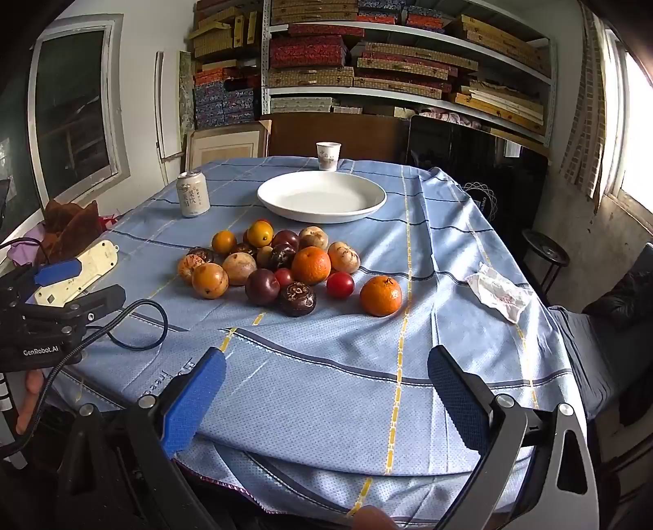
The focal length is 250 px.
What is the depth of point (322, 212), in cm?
46.2
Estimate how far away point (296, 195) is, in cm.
52.4
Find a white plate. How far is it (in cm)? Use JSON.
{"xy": [320, 197], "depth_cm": 51.7}
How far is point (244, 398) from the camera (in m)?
0.169
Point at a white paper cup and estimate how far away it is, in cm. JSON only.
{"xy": [327, 149], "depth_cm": 65.7}
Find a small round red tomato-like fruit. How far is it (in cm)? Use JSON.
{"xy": [338, 284], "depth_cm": 28.4}
